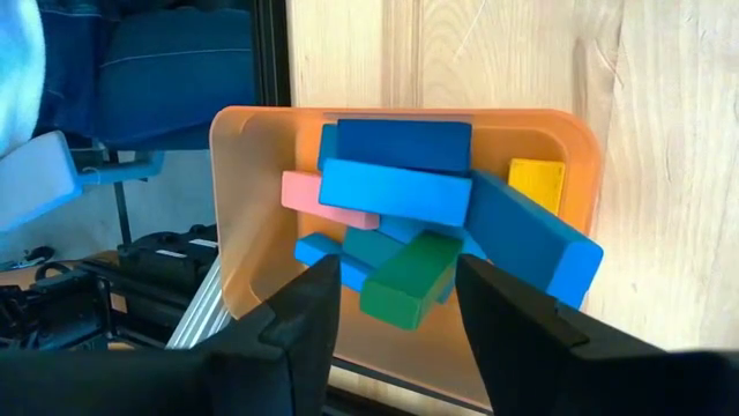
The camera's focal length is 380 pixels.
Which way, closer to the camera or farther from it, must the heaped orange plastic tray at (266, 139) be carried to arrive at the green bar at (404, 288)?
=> closer
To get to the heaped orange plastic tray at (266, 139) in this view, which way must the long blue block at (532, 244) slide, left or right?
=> left
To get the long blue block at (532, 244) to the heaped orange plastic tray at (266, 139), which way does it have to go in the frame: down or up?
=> up
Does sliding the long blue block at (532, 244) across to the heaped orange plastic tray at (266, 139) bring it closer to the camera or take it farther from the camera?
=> farther
